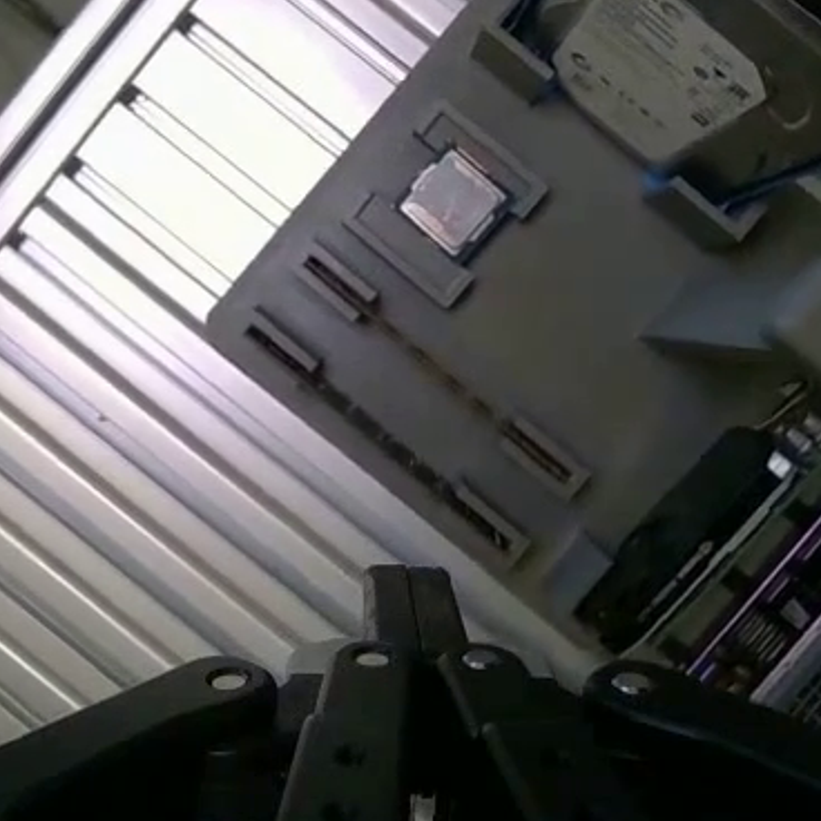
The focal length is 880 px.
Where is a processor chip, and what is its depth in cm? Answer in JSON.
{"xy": [451, 199], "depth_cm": 35.4}
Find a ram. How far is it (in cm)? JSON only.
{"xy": [431, 369], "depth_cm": 36.6}
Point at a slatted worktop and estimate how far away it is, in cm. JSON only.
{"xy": [76, 335], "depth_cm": 37.9}
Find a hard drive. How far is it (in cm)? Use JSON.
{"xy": [699, 23], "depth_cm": 24.7}
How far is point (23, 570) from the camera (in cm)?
38.1
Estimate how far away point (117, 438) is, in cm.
37.9
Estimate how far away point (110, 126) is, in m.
0.376
